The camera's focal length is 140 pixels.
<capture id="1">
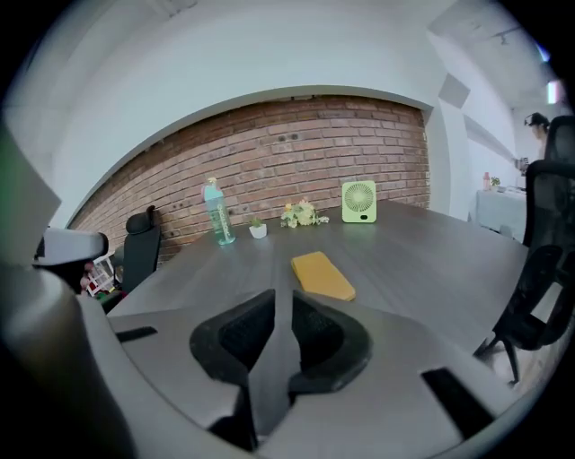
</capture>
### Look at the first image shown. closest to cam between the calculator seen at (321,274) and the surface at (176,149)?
The calculator seen at (321,274)

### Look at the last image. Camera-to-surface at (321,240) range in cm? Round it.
About 42 centimetres

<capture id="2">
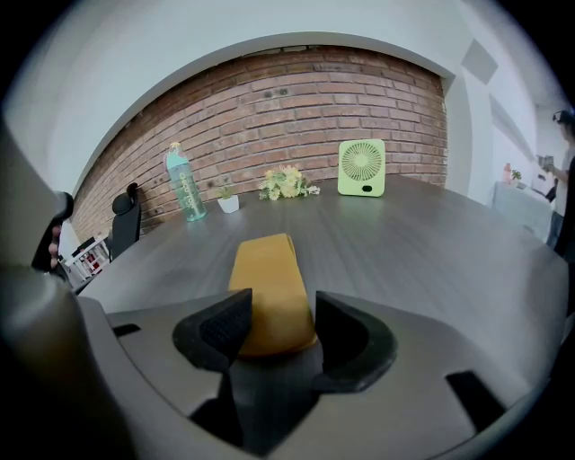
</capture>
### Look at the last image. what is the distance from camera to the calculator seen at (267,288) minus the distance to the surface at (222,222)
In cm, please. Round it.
About -25 centimetres

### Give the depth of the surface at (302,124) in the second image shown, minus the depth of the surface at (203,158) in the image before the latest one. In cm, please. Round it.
-17 centimetres

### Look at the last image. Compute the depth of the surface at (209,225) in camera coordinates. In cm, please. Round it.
About 36 centimetres

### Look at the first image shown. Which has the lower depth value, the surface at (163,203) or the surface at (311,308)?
The surface at (311,308)

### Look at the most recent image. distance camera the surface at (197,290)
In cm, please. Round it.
About 15 centimetres

